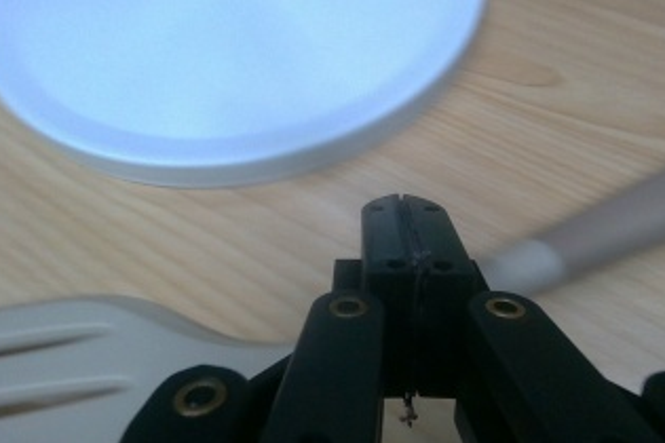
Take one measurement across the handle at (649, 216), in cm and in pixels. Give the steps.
True size ≈ 2.1 cm
Endpoints: (637, 185), (661, 243)
Size in the image = √((661 − 637)² + (243 − 185)²) = 63 px
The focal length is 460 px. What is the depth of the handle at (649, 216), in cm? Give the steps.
Depth = focal length × true size ÷ size in the image = 460 × 2.1 ÷ 63 = 15.3 cm
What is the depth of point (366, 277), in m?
0.079
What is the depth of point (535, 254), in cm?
14.0
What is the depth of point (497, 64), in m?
0.181
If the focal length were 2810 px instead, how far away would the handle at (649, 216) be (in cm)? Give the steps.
Depth = focal length × true size ÷ size in the image = 2810 × 2.1 ÷ 63 = 93.7 cm
